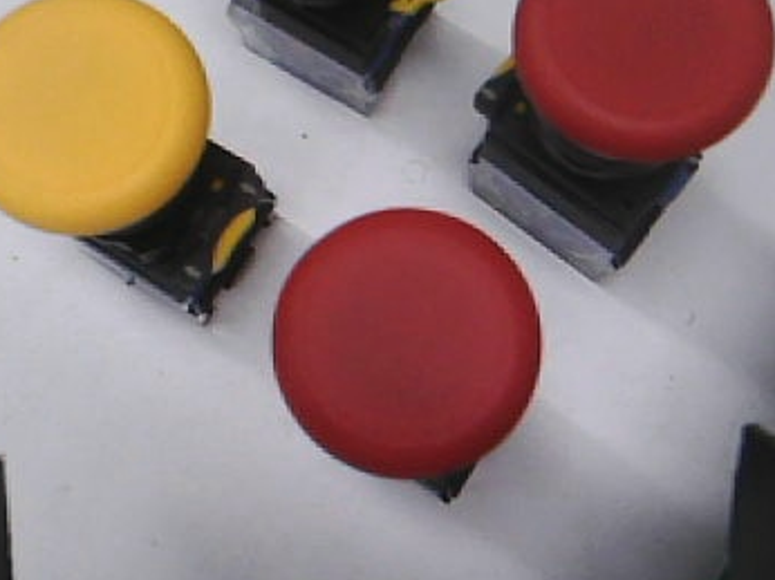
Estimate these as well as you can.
Give me the range from the camera to the red button seen at [406, 319]. 15 cm.
What's the z-distance of the yellow button seen at [83, 95] from the camera? 16 cm.
How wide must the gripper open to fit around the red button seen at [406, 319]? 4 cm.
What is the Euclidean distance between the red button seen at [406, 319] and the yellow button seen at [83, 95]? 6 cm.
